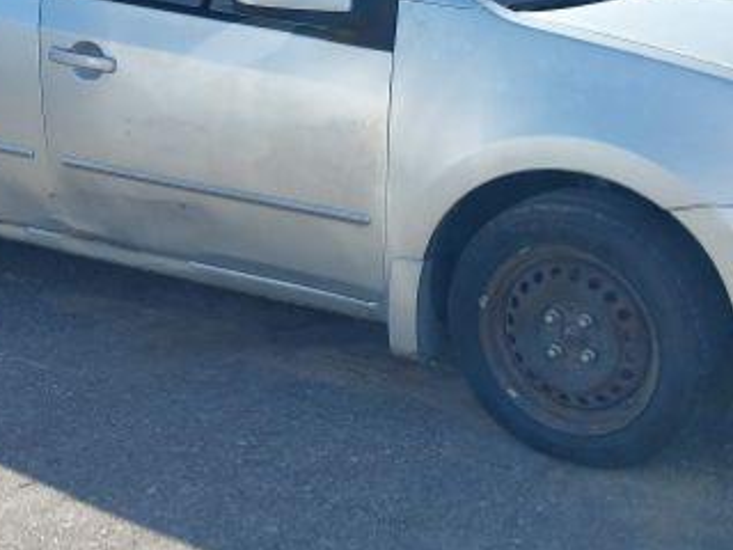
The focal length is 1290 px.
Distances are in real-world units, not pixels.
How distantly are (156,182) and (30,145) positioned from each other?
1.70 ft

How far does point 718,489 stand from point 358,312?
1.08 metres

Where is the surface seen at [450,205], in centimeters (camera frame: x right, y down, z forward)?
(22, -18, 335)

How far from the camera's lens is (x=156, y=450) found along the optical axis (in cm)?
357

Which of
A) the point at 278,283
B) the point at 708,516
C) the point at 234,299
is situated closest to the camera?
the point at 708,516

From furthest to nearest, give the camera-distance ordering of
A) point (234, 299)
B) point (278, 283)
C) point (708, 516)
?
point (234, 299) > point (278, 283) > point (708, 516)

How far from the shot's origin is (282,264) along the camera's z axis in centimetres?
373

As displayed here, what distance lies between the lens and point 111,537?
10.3 ft

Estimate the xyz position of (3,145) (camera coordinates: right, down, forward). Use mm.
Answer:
(-1159, -415, 4151)

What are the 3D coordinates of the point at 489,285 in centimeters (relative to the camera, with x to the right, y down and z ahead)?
(32, 3, 340)

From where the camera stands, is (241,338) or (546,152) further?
(241,338)

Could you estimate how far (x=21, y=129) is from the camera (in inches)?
161

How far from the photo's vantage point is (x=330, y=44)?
136 inches

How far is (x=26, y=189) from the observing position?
4186 mm

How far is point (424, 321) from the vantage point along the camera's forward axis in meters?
3.54

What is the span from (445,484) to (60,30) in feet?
5.89

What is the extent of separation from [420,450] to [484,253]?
0.58 m

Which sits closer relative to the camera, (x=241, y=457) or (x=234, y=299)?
(x=241, y=457)

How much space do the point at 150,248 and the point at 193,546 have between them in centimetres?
119

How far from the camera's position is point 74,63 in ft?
12.7

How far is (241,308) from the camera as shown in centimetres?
458

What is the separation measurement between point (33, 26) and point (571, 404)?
1999 millimetres

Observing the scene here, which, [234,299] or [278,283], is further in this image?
[234,299]
